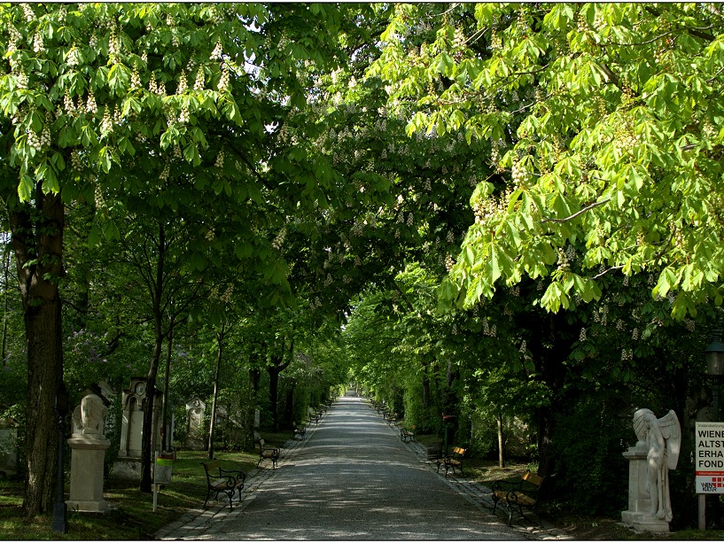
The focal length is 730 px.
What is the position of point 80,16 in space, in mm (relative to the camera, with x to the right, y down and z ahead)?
(-2944, -2666, 7623)

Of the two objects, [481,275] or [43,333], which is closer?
[481,275]

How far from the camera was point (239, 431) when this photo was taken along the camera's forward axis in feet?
85.3

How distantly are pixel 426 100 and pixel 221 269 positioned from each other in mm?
4612

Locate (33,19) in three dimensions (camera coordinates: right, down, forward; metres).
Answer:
(-3.39, -2.59, 7.51)

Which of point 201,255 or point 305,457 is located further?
point 305,457

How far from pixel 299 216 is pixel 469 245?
600cm

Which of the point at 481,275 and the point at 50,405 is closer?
the point at 481,275

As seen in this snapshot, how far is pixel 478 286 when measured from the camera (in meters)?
5.78

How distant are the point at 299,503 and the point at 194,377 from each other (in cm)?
1212

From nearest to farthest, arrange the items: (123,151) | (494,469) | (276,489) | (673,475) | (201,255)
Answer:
(123,151) → (201,255) → (673,475) → (276,489) → (494,469)

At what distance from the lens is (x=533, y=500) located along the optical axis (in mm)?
12832

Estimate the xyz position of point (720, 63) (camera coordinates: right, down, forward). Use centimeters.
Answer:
(319, -186, 657)

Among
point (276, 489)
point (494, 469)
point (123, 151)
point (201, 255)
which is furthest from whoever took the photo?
point (494, 469)

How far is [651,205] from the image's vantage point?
283 inches

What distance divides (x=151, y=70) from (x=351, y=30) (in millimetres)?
5181

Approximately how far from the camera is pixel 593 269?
36.8 ft

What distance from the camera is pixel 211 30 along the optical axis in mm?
8075

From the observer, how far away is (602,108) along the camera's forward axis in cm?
741

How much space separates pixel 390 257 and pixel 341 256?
1.01 metres

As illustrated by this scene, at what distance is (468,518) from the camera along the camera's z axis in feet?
43.0

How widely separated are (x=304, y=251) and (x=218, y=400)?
13371mm

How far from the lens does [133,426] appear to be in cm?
1672
